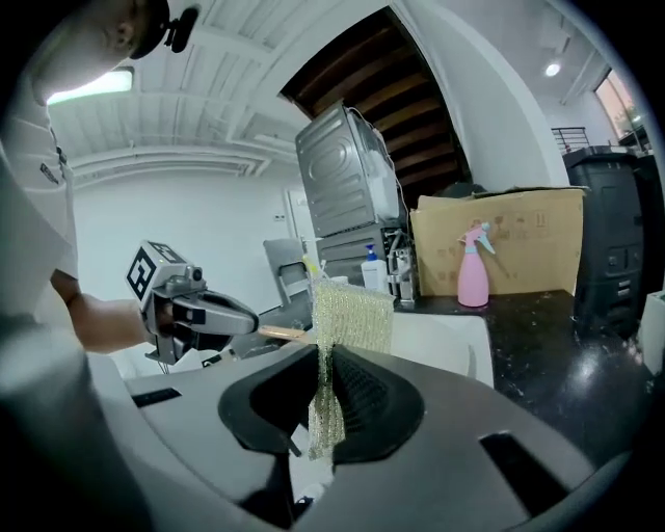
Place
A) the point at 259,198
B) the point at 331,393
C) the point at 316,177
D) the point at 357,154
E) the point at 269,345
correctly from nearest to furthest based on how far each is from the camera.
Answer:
the point at 331,393, the point at 269,345, the point at 357,154, the point at 316,177, the point at 259,198

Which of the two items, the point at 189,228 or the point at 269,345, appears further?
the point at 189,228

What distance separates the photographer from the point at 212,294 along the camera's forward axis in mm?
196

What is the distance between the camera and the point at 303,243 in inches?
111.65

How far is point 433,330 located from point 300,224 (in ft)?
9.242

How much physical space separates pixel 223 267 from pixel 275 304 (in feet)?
3.149

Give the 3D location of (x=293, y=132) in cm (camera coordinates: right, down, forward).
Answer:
(-49.8, -180.9, 173.6)

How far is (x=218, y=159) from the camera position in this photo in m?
1.558

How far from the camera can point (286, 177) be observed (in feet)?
8.824

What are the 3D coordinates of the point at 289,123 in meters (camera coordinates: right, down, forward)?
(-0.485, -1.695, 1.463)

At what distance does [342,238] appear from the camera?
968 millimetres

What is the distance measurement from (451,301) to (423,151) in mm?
2046

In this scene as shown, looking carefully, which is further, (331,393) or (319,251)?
(319,251)

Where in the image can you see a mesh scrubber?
(348, 322)

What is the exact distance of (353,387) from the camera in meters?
0.079

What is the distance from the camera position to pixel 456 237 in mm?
371

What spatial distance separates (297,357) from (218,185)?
2.628 metres

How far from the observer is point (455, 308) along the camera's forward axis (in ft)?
1.148
